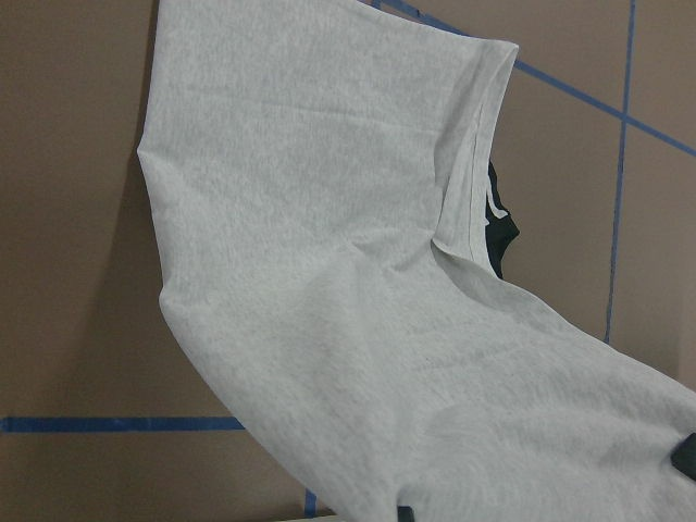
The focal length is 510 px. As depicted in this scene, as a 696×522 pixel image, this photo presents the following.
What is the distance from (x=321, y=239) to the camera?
0.43m

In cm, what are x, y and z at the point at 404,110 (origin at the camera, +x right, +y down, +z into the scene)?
(5.3, -14.5, 47.9)

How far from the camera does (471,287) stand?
50.5 centimetres

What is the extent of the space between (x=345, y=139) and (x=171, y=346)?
0.22 meters

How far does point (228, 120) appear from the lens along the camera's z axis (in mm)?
394

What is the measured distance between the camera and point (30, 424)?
12.99 inches

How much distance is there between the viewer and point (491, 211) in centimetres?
53.5

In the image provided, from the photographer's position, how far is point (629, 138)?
66.2 cm

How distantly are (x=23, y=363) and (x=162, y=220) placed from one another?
5.08 inches

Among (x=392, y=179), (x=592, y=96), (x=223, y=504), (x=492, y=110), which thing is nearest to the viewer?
(x=223, y=504)

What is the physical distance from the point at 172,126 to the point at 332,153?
5.17 inches

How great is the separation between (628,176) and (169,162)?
1.888 ft

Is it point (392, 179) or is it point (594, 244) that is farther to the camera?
point (594, 244)

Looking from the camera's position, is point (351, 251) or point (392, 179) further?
point (392, 179)

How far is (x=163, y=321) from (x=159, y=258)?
4.6 cm

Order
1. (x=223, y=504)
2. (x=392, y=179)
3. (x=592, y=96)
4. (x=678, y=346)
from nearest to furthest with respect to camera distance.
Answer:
(x=223, y=504) → (x=392, y=179) → (x=592, y=96) → (x=678, y=346)

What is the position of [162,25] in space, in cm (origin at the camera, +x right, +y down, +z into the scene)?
(-13.7, -17.6, 37.2)

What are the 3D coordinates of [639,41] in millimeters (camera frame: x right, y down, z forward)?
(392, -299, 676)

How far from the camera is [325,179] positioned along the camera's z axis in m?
0.43

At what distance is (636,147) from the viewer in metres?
0.67

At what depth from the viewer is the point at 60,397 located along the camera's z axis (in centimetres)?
33.9

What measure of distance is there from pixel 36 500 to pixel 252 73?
342 mm
